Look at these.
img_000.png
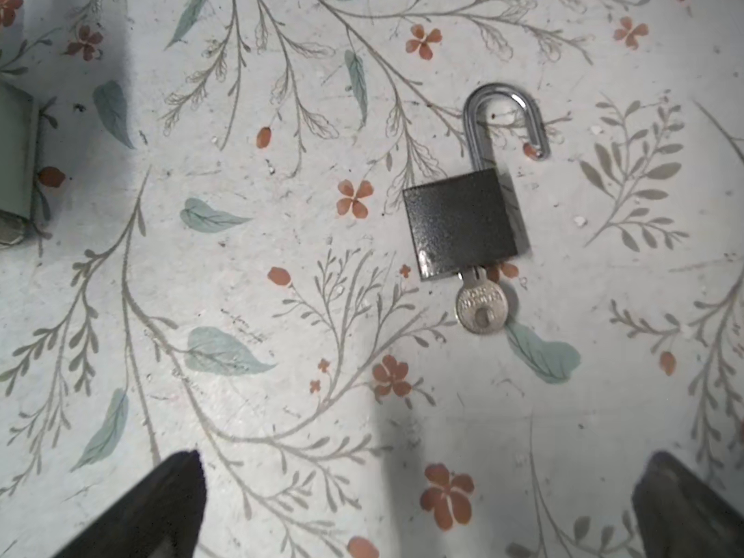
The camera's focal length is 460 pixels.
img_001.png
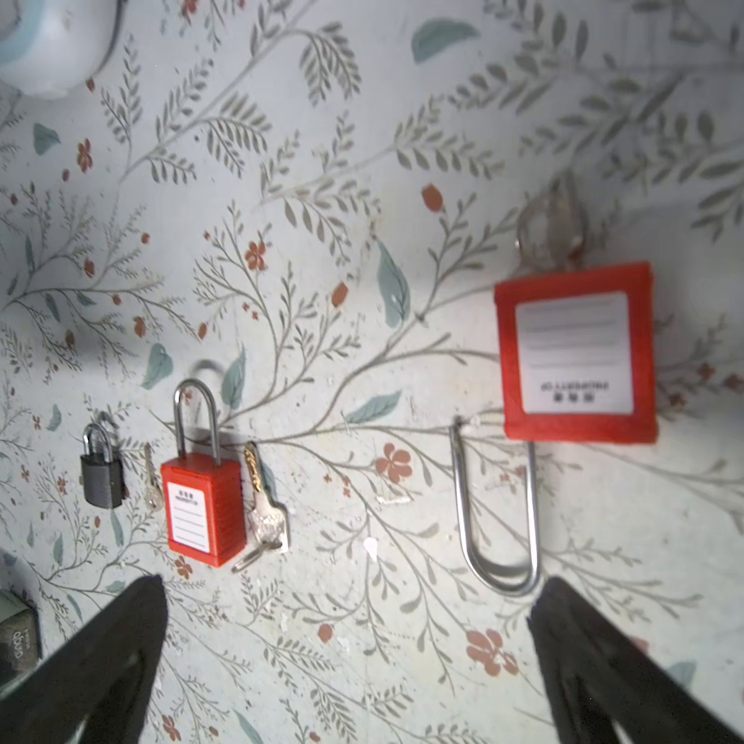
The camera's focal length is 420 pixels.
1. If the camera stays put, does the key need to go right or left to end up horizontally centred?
Left.
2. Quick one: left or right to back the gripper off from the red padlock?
Left.
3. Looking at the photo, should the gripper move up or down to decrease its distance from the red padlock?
Up.
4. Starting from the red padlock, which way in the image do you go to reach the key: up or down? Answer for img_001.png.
Up.
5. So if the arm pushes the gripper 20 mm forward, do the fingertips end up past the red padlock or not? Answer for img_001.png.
Nope.
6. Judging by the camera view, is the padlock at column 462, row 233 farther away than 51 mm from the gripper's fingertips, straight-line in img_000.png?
Yep.
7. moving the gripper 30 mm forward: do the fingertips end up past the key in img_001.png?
Nope.
